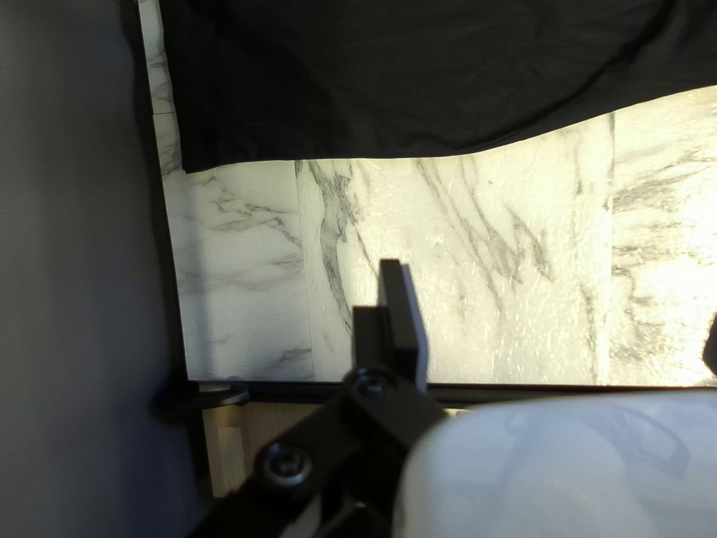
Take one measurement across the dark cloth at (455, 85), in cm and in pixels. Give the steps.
Real size ≈ 50.7 cm
Opposite edges: (173, 85), (708, 85)
Size in the image = 708 - 173 = 535 px
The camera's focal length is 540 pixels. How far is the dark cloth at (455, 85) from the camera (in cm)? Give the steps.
Distance from the camera = focal length · real size / size in the image = 540 · 50.7 / 535 = 51.2 cm
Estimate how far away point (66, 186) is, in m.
0.505
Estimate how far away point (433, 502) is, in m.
0.067
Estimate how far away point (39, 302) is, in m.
0.475
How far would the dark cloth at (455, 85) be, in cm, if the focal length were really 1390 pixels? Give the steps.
Distance from the camera = focal length · real size / size in the image = 1390 · 50.7 / 535 = 131.7 cm
